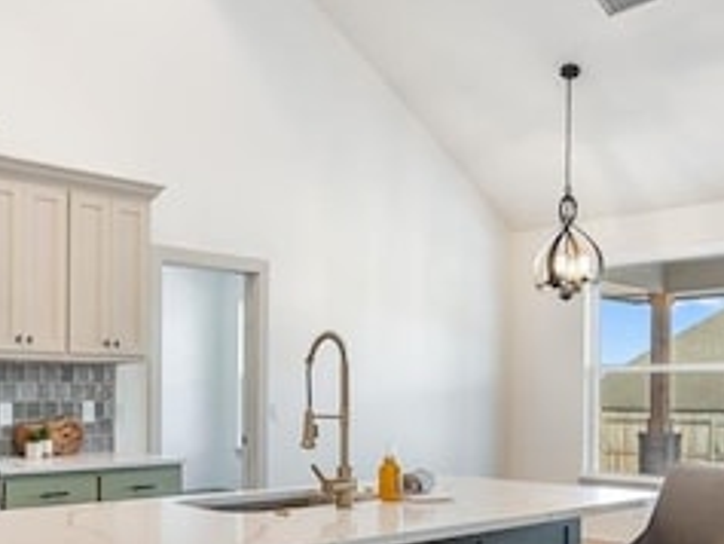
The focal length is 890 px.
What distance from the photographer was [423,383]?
6.81 metres

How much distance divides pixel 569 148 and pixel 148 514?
5125mm

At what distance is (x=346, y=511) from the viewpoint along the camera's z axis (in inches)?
102

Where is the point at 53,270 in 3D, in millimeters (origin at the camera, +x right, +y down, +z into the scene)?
(-1521, -9, 4227)

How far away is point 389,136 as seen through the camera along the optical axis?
6.79m

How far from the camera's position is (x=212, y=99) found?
5548mm

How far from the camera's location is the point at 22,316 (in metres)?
4.08

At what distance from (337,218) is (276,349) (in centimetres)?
109

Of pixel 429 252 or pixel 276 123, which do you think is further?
pixel 429 252

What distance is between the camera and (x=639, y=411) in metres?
7.26

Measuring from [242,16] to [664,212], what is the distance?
3432mm

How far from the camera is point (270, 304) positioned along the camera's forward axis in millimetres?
5717

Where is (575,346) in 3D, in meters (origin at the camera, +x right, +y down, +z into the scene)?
(1.62, 0.63, 7.39)

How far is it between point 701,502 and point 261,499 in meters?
1.33

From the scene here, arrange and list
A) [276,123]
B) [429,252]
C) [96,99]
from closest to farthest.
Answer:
[96,99]
[276,123]
[429,252]

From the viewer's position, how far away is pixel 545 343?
24.7 ft

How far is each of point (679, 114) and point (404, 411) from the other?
2.60 m

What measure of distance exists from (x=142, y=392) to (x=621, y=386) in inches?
160

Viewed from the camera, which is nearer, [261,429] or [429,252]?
[261,429]

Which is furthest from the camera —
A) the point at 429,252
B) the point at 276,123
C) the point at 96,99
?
the point at 429,252

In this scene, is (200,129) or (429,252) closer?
(200,129)

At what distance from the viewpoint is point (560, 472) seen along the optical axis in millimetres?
7283

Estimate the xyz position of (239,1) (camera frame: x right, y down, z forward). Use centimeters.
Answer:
(-81, -166, 581)
